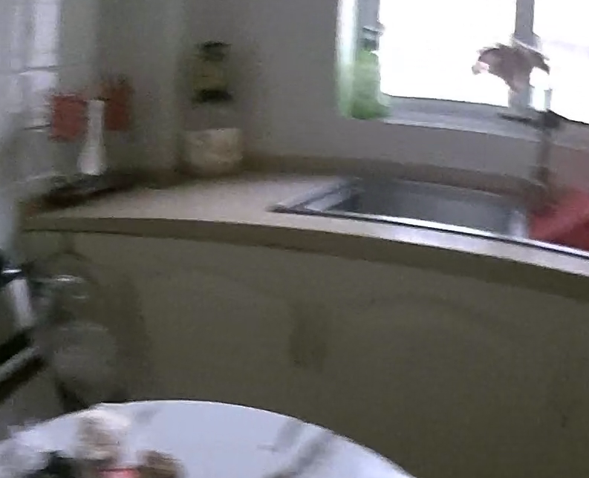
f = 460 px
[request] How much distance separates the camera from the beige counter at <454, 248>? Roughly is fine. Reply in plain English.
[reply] The beige counter at <454, 248> sits 61 centimeters from the camera.
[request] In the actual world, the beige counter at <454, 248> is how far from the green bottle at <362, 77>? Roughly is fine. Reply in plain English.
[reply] distance from the beige counter at <454, 248> to the green bottle at <362, 77> is roughly 72 centimeters
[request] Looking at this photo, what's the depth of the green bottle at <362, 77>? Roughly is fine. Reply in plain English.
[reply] Looking through the camera, the green bottle at <362, 77> is about 118 centimeters away.
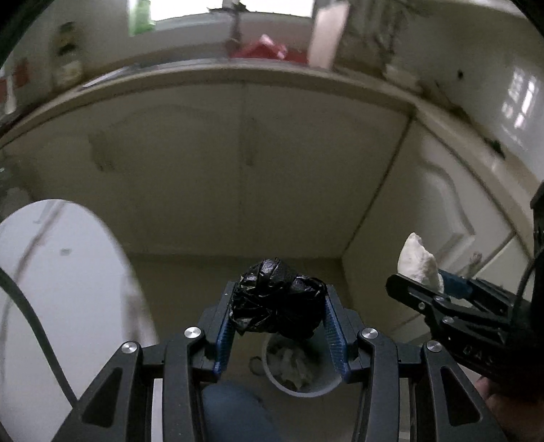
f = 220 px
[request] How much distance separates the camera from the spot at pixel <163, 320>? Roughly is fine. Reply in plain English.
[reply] The spot at pixel <163, 320> sits 73 centimeters from the camera.
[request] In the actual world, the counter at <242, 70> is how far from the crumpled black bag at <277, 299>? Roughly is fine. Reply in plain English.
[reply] distance from the counter at <242, 70> to the crumpled black bag at <277, 299> is roughly 53 centimeters
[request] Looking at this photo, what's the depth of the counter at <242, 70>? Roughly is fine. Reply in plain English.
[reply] Looking through the camera, the counter at <242, 70> is about 45 centimeters away.
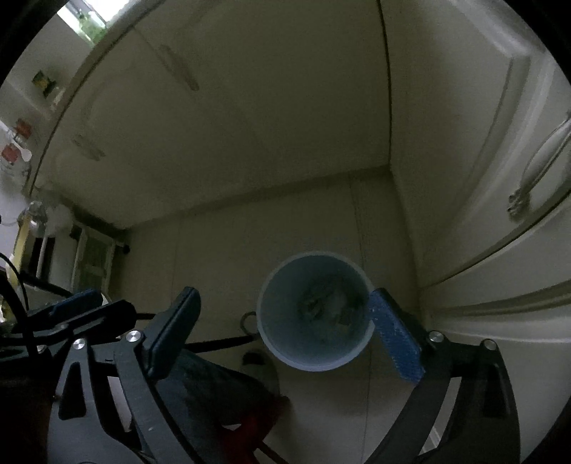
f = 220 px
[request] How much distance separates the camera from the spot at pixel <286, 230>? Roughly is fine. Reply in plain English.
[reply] The spot at pixel <286, 230> sits 72 centimeters from the camera.
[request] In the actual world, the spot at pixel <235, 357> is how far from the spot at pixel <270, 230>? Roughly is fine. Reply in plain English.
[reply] distance from the spot at pixel <235, 357> to the spot at pixel <270, 230> is roughly 46 centimeters
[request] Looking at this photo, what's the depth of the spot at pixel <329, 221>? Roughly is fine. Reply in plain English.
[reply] Looking through the camera, the spot at pixel <329, 221> is about 68 centimeters away.
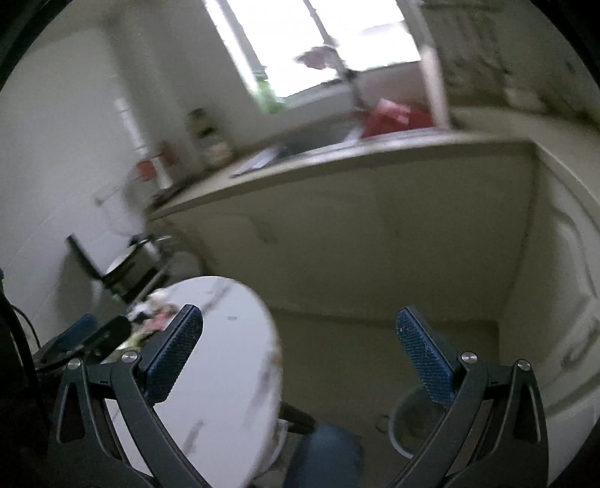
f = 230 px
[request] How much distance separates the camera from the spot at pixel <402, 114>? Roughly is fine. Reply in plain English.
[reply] The spot at pixel <402, 114> sits 58 centimeters from the camera.
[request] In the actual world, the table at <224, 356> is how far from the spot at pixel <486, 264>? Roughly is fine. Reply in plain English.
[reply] distance from the table at <224, 356> to the spot at pixel <486, 264> is roughly 70 centimeters
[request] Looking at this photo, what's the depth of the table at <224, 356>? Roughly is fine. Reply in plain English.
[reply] Looking through the camera, the table at <224, 356> is about 30 centimeters away.
